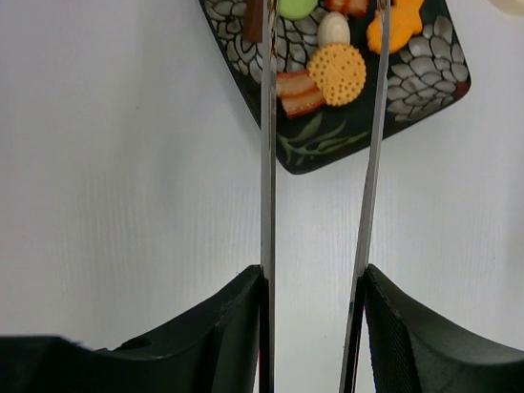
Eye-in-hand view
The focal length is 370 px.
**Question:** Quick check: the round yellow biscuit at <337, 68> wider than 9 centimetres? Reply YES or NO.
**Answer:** NO.

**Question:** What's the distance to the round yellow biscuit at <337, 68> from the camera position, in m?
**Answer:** About 0.295 metres.

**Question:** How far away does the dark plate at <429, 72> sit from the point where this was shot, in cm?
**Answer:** It's about 32.9 centimetres away.

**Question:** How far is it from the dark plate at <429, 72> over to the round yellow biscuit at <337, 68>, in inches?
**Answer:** It's about 3.6 inches.

